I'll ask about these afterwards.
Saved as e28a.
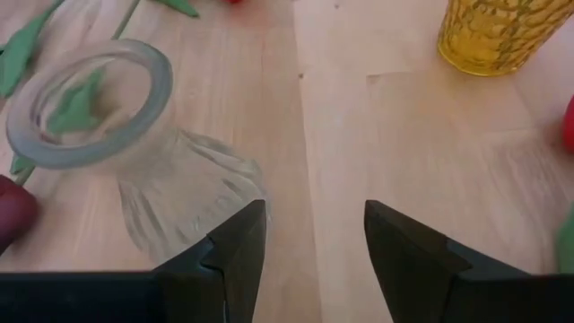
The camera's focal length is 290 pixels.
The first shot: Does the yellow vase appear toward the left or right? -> right
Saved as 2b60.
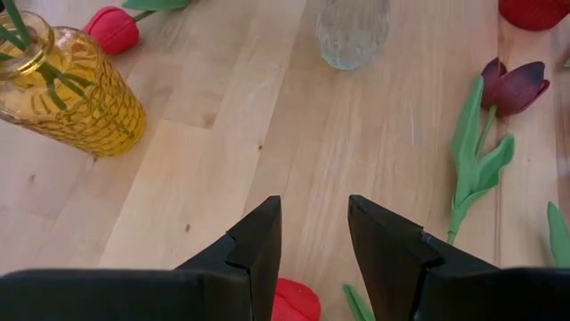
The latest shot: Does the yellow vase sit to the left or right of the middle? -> left
